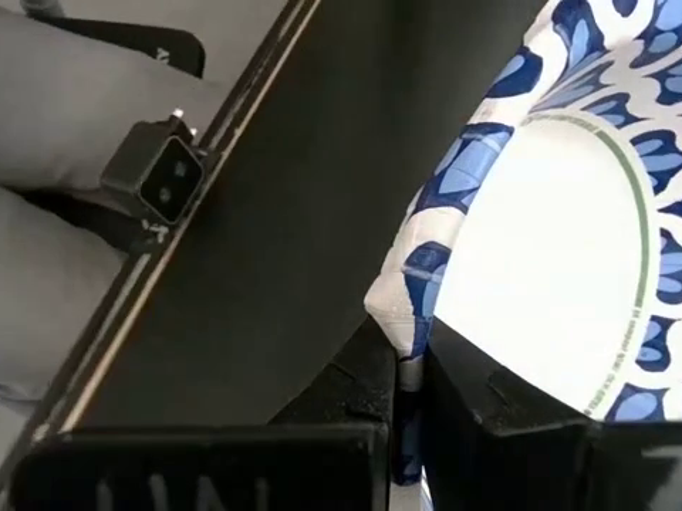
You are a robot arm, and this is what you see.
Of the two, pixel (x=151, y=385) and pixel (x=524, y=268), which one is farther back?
pixel (x=151, y=385)
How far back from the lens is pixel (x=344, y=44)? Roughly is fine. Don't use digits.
thirty-eight centimetres
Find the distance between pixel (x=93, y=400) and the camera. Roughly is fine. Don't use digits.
thirty-one centimetres
